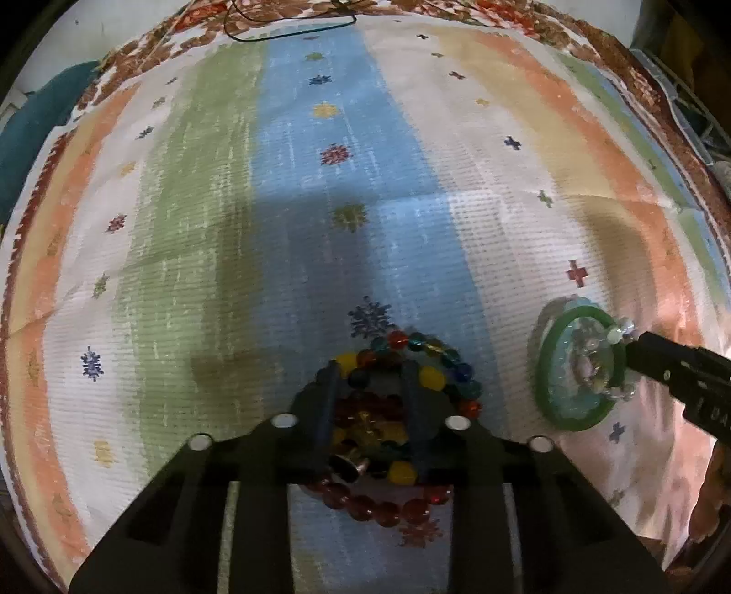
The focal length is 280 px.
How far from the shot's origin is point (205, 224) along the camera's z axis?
14.9 cm

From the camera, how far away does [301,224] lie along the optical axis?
5.94 inches

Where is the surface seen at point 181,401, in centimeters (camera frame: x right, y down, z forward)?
(-9.9, 5.2, 11.6)

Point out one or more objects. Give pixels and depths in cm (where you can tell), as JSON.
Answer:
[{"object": "beads", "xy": [425, 379]}, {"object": "striped cloth", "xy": [411, 192], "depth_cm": 15.9}]

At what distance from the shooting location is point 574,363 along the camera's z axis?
13.0 cm

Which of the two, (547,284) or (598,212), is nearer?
(547,284)

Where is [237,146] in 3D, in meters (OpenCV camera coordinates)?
(-0.099, -0.116, 0.170)

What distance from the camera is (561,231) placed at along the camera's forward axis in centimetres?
15.6

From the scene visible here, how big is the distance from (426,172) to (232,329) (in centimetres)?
14.7

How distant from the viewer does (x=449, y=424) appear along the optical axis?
7.6 centimetres

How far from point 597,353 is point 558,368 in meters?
0.037

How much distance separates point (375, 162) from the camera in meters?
0.166

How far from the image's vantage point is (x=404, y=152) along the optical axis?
16.9 centimetres

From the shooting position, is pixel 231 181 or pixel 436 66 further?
pixel 436 66

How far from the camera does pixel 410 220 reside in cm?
15.3

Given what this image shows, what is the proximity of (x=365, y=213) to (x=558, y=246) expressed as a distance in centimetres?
12.7

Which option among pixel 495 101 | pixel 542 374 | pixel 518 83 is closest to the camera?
pixel 542 374

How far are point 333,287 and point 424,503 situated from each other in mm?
114
